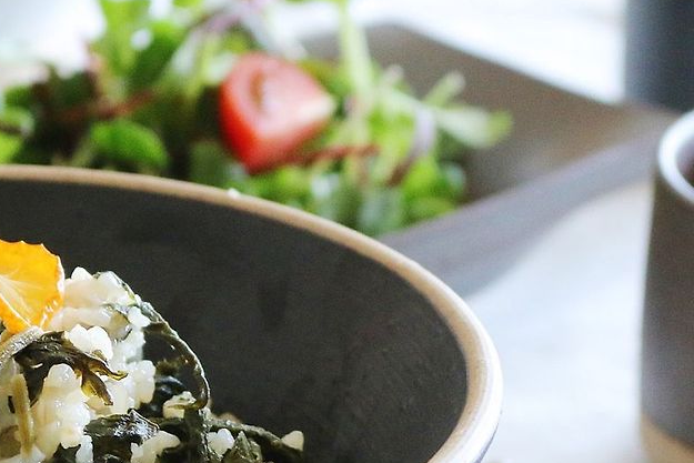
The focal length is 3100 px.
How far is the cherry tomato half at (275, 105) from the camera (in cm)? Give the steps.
Endpoints: (310, 73), (231, 153)
Real span ≈ 2.7 cm
Apparent span = √((310 - 231)² + (153 - 73)²) = 112 px
Depth = focal length · real span / apparent span = 3100 · 2.7 / 112 = 74.7 cm
